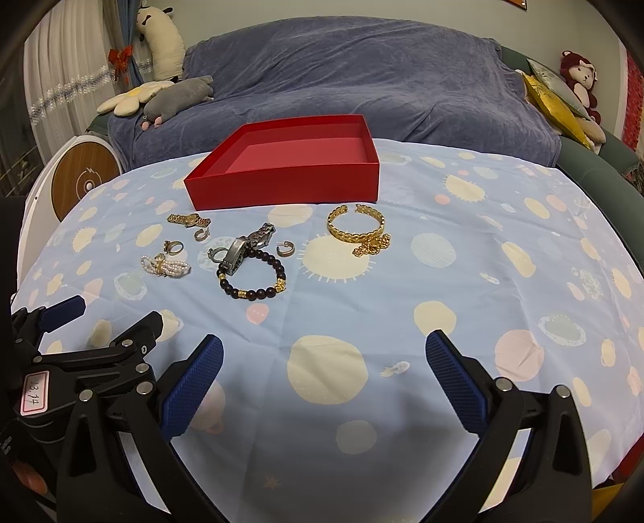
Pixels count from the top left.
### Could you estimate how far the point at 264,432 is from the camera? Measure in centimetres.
12.3 cm

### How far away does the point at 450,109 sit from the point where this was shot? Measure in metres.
0.726 m

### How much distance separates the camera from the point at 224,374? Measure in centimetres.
15.0 cm

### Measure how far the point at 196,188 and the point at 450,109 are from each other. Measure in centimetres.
92.9 cm

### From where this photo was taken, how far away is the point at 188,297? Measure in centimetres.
20.0 cm

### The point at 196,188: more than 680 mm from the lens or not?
no

